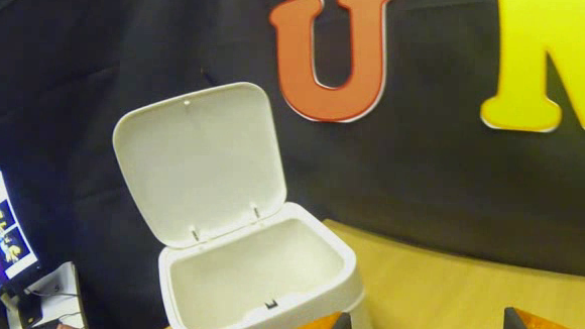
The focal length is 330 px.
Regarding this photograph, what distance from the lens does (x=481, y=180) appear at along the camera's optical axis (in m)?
0.428

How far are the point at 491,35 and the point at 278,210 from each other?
39.1 centimetres

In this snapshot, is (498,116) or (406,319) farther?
(406,319)

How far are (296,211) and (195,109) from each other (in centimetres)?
18.3

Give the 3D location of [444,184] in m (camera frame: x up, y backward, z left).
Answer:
(-0.037, -0.482, -0.246)

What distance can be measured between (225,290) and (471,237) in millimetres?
426

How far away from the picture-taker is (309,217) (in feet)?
1.223

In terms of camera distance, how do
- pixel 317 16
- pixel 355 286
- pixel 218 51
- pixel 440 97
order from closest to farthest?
pixel 355 286 < pixel 440 97 < pixel 317 16 < pixel 218 51

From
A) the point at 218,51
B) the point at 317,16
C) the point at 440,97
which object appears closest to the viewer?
the point at 440,97

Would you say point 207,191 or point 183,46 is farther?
point 183,46

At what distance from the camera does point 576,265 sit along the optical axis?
0.360m

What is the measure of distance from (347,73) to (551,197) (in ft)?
1.381

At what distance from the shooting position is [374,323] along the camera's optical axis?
1.572 ft

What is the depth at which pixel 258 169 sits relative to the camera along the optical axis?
0.406 metres

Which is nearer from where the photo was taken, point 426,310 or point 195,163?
point 195,163

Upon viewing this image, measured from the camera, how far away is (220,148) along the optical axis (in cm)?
38.7

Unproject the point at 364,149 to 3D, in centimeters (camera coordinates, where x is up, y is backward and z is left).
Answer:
(3.1, -58.1, -13.2)

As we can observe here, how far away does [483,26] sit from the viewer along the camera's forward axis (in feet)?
1.159

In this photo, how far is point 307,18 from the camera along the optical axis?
59.6 centimetres

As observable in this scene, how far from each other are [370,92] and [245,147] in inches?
10.19

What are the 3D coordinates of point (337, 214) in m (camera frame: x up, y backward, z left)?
(-0.129, -0.727, -0.100)

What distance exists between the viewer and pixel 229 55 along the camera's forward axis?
32.52 inches

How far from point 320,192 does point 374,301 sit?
0.302m
